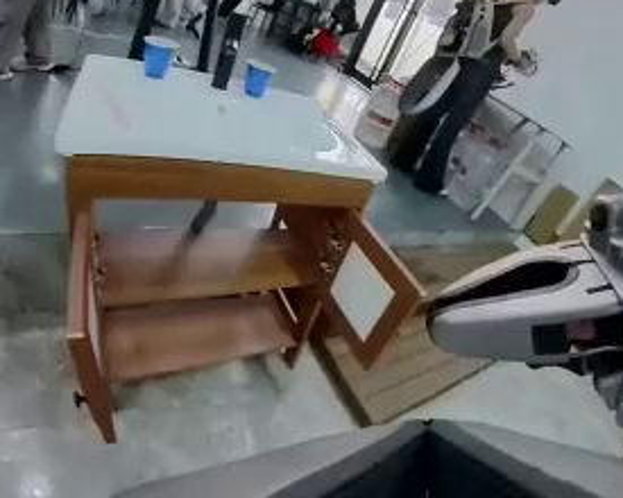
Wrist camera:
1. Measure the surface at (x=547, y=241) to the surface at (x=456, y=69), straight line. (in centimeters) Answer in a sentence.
Taking depth into account, the surface at (x=547, y=241) and the surface at (x=456, y=69) are 140.2 centimeters apart.
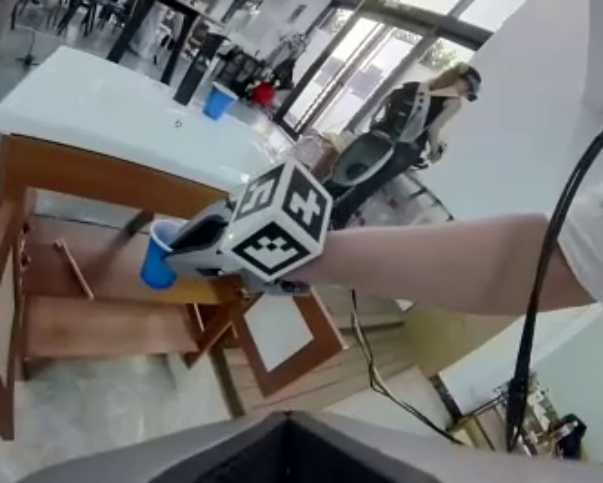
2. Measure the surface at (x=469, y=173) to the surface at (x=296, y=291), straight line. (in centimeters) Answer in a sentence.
Taking depth into account, the surface at (x=469, y=173) and the surface at (x=296, y=291) are 244.8 centimeters apart.
